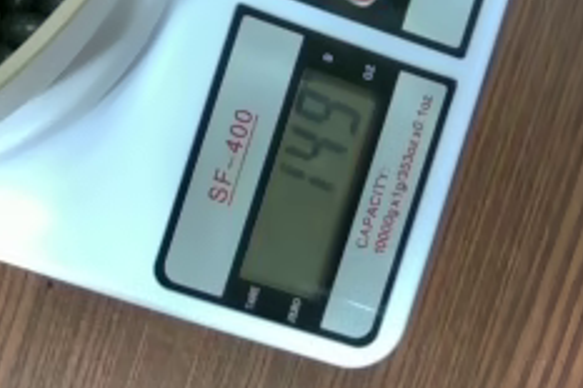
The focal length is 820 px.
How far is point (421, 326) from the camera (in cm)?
20.9
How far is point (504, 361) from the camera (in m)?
0.209
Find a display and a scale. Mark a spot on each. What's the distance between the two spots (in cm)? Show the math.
Display: at (309, 204), depth: about 19.1 cm
Scale: at (213, 183), depth: about 18.8 cm
Gap across the image: about 2.3 cm
Depth gap = 19.1 - 18.8 = 0.3 cm
Distance = sqrt(gap across the image^2 + depth gap^2) = sqrt(2.3^2 + 0.3^2) = 2.3 cm
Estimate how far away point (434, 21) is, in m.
0.191
